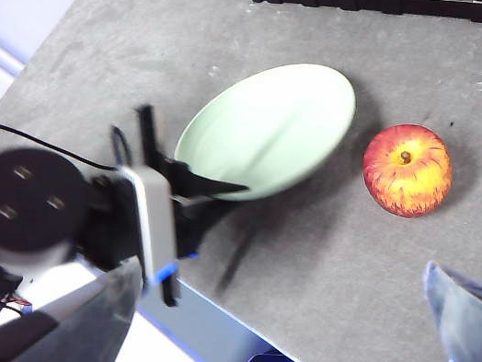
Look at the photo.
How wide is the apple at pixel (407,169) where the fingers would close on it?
Around 6.7 cm
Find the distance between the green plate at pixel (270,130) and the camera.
Around 45.0 cm
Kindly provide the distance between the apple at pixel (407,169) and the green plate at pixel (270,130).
Around 17.8 cm
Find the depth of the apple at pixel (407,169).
Around 31.9 cm
